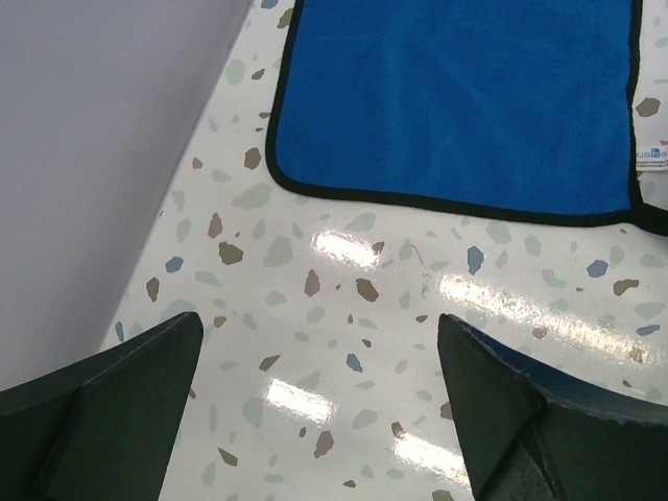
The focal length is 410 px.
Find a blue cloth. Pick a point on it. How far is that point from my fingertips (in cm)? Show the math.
Where the fingertips would meet: at (318, 321), depth ≈ 14.8 cm
Blue cloth: at (459, 94), depth ≈ 32.5 cm
Forward = object depth − fingertip depth = 32.5 − 14.8 = 17.7 cm
Right of the fingertips ≈ 10.4 cm
Down from the fingertips ≈ -15.2 cm
Total distance = √(forward² + right² + down²) = √(17.7² + 10.4² + (-15.2)²) = 25.5 cm
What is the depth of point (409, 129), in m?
0.33
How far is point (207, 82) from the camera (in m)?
0.36
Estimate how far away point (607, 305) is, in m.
0.29
